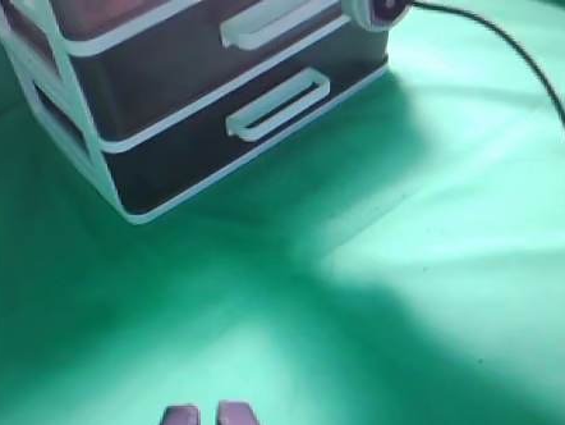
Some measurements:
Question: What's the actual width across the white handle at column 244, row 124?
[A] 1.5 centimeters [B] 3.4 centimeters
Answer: [B] 3.4 centimeters

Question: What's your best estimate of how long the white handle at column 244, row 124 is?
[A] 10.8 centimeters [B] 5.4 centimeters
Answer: [A] 10.8 centimeters

